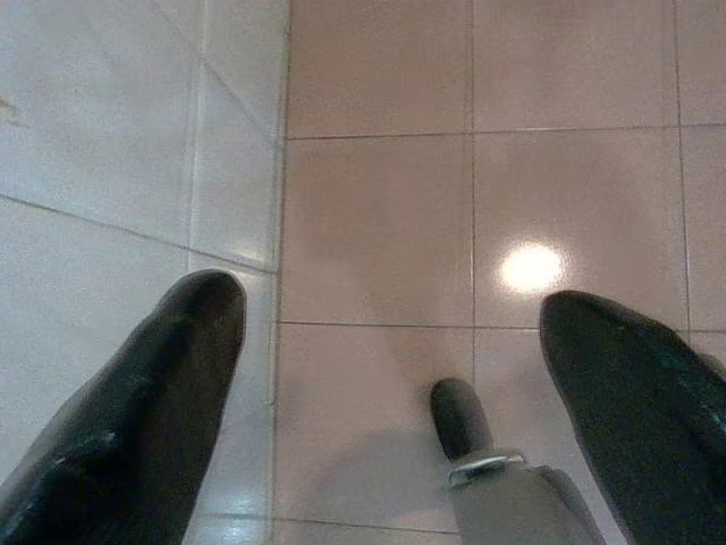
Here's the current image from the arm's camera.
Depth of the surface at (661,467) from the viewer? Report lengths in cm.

6.5 cm

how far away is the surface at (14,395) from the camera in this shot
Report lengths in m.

0.260 m

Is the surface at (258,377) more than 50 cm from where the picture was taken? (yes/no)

yes

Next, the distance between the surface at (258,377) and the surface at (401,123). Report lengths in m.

0.425 m

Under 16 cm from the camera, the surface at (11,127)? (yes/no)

no

